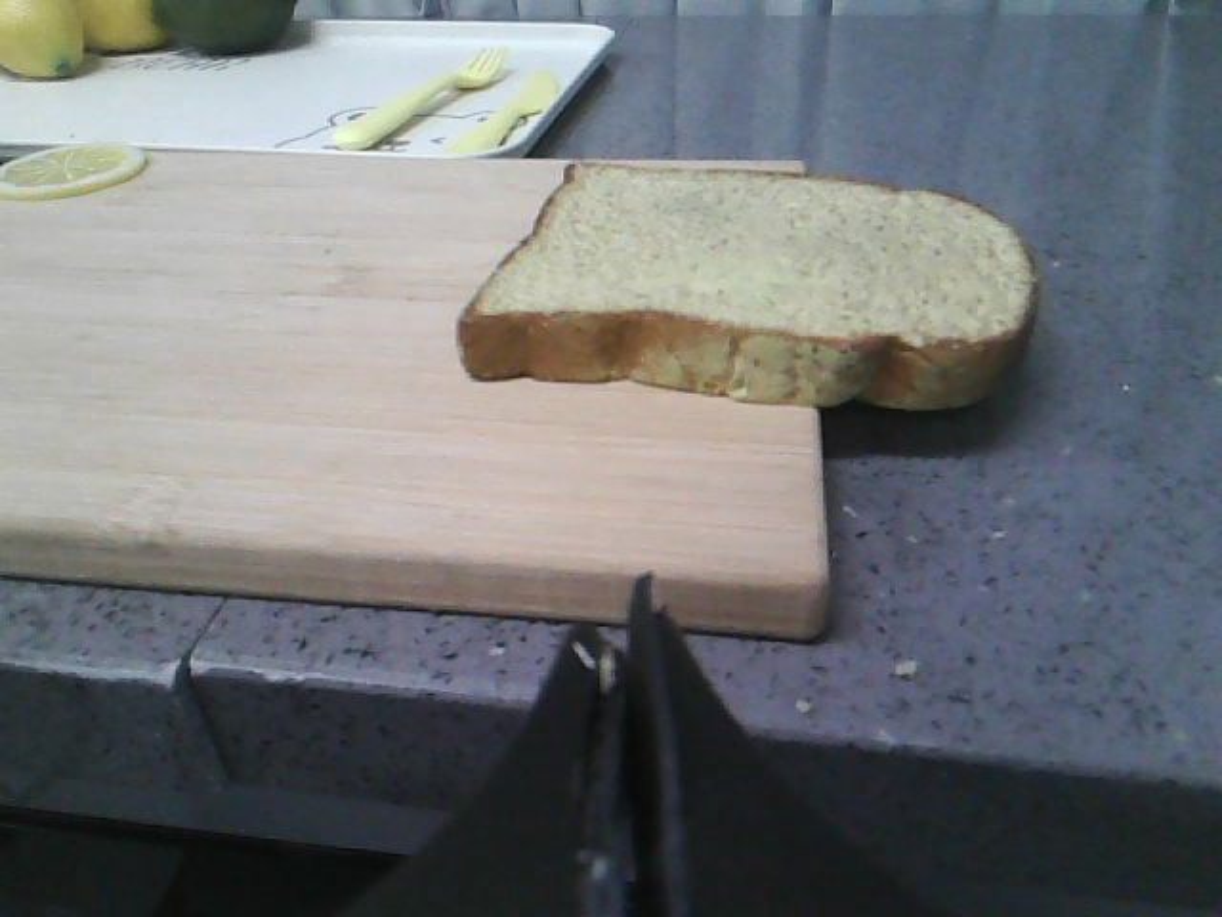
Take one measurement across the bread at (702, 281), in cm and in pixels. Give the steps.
Real size ≈ 14.0 cm
Edge pixels: (498, 264), (1033, 310)
Apparent size = √((1033 - 498)² + (310 - 264)²) = 537 px
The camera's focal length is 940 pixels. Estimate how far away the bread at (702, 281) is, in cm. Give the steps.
Depth = focal length × real size / apparent size = 940 × 14.0 / 537 = 24.5 cm
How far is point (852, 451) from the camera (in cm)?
24.3
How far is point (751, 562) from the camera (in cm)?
18.5
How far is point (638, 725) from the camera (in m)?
0.091
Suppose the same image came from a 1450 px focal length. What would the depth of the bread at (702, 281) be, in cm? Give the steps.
Depth = focal length × real size / apparent size = 1450 × 14.0 / 537 = 37.8 cm
